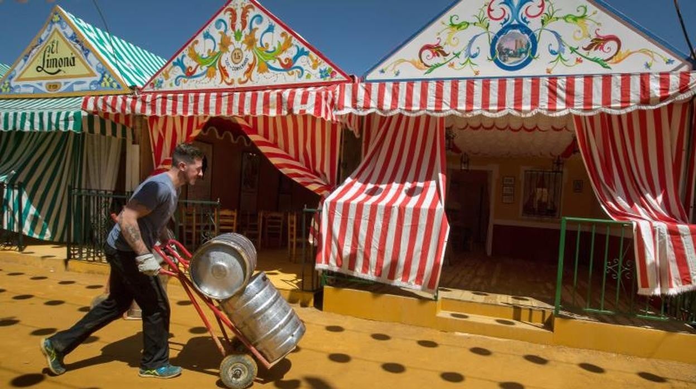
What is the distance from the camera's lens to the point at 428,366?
3.62 m

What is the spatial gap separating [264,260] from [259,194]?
3.05 m

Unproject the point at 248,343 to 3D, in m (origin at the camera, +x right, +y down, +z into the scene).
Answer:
(-0.68, 1.02, 3.10)

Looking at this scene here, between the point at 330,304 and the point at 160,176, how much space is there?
8.28 feet

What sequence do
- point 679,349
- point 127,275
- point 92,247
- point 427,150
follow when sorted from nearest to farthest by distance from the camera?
point 127,275 → point 679,349 → point 427,150 → point 92,247

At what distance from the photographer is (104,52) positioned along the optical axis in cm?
739

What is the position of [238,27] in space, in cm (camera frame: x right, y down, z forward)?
(-145, -222, 604)

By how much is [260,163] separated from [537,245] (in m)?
5.92

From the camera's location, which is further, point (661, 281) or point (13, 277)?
point (13, 277)

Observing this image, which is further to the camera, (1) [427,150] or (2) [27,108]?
(2) [27,108]

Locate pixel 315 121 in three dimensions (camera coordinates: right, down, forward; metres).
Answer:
(-0.38, -0.87, 5.43)

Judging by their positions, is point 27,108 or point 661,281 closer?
point 661,281

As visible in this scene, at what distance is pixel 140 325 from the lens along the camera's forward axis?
419 cm

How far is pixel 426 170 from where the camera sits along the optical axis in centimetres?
498

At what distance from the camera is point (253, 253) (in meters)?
3.22

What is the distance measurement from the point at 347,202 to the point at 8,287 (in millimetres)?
4105

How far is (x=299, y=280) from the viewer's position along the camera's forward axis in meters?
5.76

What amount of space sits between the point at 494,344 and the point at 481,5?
362cm

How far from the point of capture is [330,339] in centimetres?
412

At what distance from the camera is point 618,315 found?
4.56 meters

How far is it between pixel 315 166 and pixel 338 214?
861 mm

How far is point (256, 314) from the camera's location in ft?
9.89

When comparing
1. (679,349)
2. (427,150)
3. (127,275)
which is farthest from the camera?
(427,150)
